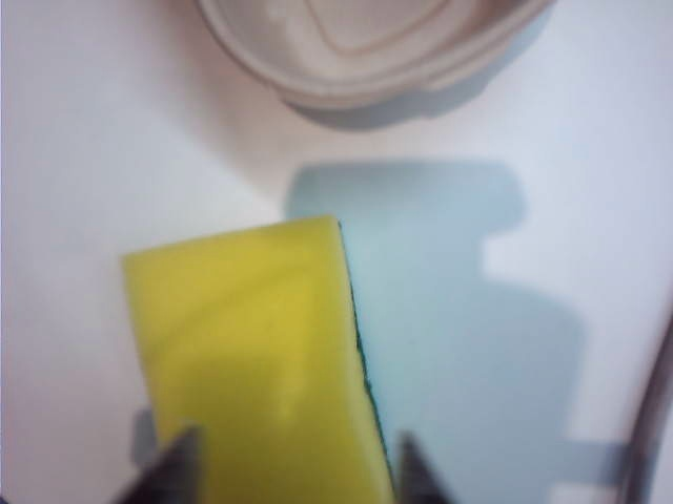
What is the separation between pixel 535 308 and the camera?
6.53 inches

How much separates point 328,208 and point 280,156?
2.6 centimetres

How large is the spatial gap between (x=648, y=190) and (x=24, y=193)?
22.5 centimetres

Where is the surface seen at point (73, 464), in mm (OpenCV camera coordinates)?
(-101, 81, 180)

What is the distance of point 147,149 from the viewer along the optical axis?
0.18 meters

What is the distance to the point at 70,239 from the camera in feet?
0.59

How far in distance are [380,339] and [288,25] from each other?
0.379ft

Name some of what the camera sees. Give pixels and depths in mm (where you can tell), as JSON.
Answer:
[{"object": "beige paper box", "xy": [369, 53], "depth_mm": 167}, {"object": "white bench", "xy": [75, 158], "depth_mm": 181}, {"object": "yellow sponge", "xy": [257, 353]}]

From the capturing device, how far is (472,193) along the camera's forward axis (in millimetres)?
168

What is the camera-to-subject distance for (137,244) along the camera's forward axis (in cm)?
17.9

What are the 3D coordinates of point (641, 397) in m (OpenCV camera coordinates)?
(0.102, 0.050, 0.163)

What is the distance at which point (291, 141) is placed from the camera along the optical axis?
173 millimetres

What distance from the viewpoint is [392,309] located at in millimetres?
170

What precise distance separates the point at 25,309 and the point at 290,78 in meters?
0.14

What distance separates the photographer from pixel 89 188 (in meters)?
0.18
